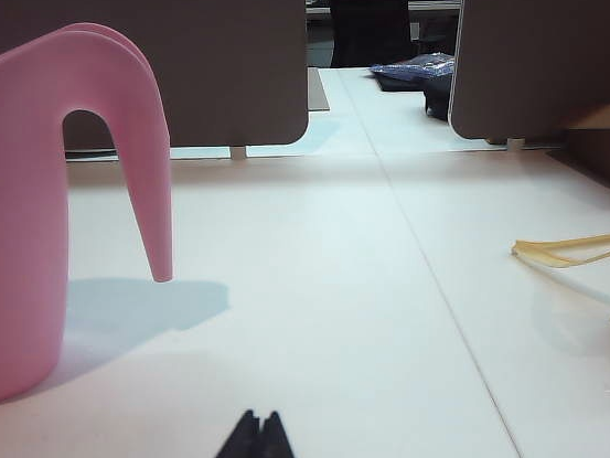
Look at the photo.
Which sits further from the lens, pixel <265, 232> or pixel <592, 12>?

pixel <592, 12>

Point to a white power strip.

not in the image

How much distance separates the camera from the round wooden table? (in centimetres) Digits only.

can't see any round wooden table

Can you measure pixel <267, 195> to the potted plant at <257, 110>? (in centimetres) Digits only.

not visible

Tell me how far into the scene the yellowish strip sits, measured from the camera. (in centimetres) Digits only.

48.7

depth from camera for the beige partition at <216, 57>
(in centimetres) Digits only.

67.8

